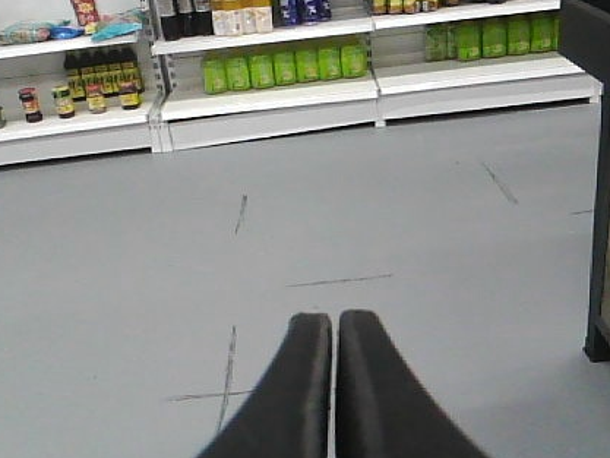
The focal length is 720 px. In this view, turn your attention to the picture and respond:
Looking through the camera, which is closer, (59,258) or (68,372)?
(68,372)

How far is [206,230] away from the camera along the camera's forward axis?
231.5cm

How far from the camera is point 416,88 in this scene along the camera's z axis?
292.3 cm

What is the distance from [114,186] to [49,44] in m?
0.67

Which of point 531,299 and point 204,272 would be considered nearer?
point 531,299

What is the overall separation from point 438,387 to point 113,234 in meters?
1.26

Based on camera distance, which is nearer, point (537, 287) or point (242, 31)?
point (537, 287)

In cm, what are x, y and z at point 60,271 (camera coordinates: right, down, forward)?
(-71.9, 12.3, 217.8)

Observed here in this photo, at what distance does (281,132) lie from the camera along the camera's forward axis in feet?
9.81

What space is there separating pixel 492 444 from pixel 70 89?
2.40 metres

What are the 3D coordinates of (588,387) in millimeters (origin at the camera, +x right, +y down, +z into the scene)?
(573, 319, 1474)

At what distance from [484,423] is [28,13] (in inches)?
104.71

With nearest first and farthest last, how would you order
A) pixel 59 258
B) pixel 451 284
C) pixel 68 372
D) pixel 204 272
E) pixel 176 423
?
pixel 176 423, pixel 68 372, pixel 451 284, pixel 204 272, pixel 59 258

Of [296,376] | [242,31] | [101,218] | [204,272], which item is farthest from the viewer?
[242,31]

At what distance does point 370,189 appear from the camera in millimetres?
2452

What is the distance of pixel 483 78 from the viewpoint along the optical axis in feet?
9.62

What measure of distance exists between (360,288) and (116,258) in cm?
78.3

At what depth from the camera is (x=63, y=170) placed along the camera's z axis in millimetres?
2938

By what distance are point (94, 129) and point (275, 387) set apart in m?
3.01

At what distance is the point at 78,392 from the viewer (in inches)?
65.37

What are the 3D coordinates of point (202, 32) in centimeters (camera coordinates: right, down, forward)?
(-42.6, -81.4, 297.8)

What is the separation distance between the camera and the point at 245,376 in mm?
1639

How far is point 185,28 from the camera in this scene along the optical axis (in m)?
2.96
